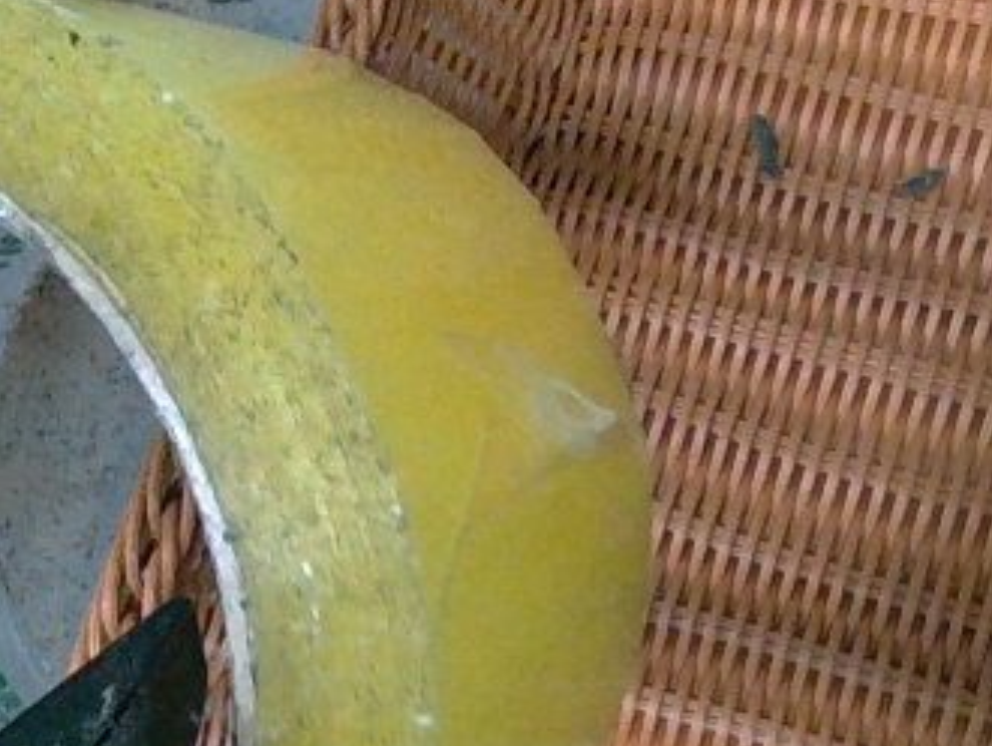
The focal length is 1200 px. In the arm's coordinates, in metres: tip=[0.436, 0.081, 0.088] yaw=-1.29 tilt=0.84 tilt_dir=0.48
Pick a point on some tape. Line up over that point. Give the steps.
Tape: pixel (365, 407)
Where the gripper would land: (772, 690)
Offset right in the picture ~ -0.017 m
Offset up in the picture ~ 0.012 m
Picture right, in the arm's axes = (cos(yaw), sin(yaw)) = (cos(-1.29), sin(-1.29)) = (0.277, -0.961)
Picture up, in the arm's axes = (-sin(yaw), cos(yaw)) = (0.961, 0.277)
Move = offset right * picture right + offset up * picture up = -0.017 * (0.277, -0.961) + 0.012 * (0.961, 0.277) = (0.007, 0.020) m
New position = tip + move = (0.436, 0.081) + (0.007, 0.020) = (0.443, 0.101) m
Distance to move = sqrt(0.007**2 + 0.020**2) = 0.021 m
Lined up to begin with (within 0.02 m)? 0.021 >= 0.02, so no
